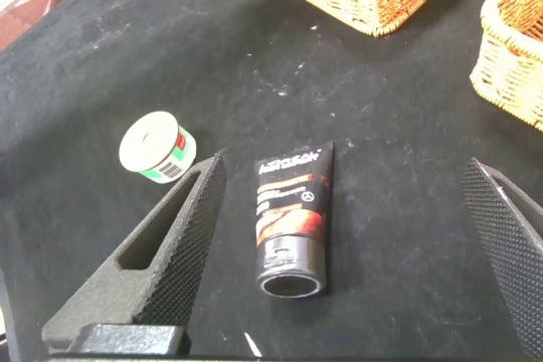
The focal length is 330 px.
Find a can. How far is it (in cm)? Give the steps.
Position in the image: (157, 151)
Edge pixels: (136, 171), (180, 127)
Size in the image = √((180 - 136)² + (171 - 127)²) = 62 px
Actual size ≈ 5.8 cm
Distance from the camera = focal length · actual size / size in the image = 330 · 5.8 / 62 = 30.9 cm
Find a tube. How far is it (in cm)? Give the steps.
Position in the image: (294, 174)
Edge pixels: (257, 219), (327, 219)
Size in the image = 327 - 257 = 70 px
Actual size ≈ 5.2 cm
Distance from the camera = focal length · actual size / size in the image = 330 · 5.2 / 70 = 24.5 cm
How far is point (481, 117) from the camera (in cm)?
26.3
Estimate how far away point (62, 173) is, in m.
0.39
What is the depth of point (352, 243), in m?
0.25
